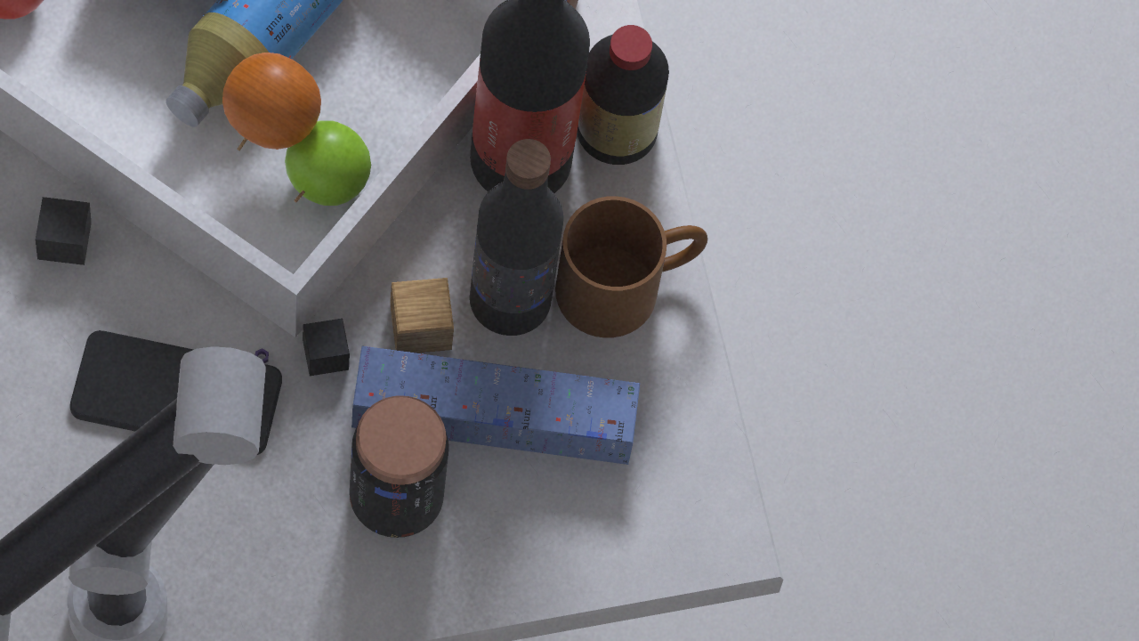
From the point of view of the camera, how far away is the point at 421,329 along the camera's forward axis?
304.4cm

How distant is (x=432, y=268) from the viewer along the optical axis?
3.109 meters

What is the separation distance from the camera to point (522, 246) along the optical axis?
2958mm

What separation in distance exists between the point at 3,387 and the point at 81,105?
0.231 m

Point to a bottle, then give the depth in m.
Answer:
(238, 42), 3.093 m

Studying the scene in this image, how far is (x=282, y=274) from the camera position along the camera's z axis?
301.6 cm

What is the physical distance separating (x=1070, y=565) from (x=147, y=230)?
1134 millimetres

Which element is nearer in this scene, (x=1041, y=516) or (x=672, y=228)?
(x=672, y=228)

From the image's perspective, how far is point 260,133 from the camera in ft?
9.982

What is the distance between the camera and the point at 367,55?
317.3 cm

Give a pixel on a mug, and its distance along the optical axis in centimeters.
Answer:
(617, 264), 311.5 centimeters

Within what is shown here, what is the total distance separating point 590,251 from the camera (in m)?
3.118

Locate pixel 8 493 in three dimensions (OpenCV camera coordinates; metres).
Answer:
(-0.398, 0.123, 3.015)

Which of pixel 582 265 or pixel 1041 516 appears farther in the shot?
pixel 1041 516

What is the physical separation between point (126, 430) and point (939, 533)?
1.077m

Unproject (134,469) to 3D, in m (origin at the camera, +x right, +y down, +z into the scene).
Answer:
(-0.270, 0.093, 2.640)

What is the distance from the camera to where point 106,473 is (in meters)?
2.651

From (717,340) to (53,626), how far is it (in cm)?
52.5
